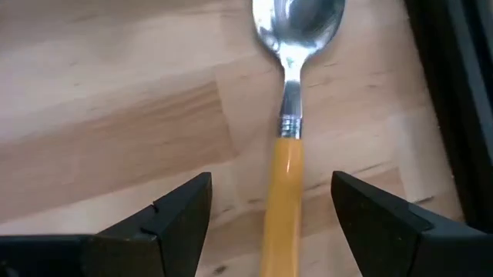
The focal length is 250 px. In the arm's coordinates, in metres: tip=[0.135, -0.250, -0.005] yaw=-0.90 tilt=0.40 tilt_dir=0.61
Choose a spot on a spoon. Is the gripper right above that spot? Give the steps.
Spoon: at (286, 131)
Going straight down, the gripper lands at: (274, 181)
Error right in the picture ≈ 0.006 m
Error up in the picture ≈ 0.022 m
Picture right, in the arm's axes = (cos(yaw), sin(yaw)) = (cos(-0.90), sin(-0.90)) = (0.622, -0.783)
Picture up, in the arm's axes = (-sin(yaw), cos(yaw)) = (0.783, 0.622)
Move = error right · picture right + error up · picture up = 0.006 · (0.622, -0.783) + 0.022 · (0.783, 0.622) = (0.021, 0.009) m
Goal = tip + move = (0.135, -0.250) + (0.021, 0.009) = (0.156, -0.241) m
Length of the move = √(0.021² + 0.009²) = 0.023 m
Lined up (within 0.02 m)? 0.023 ≥ 0.02, so no
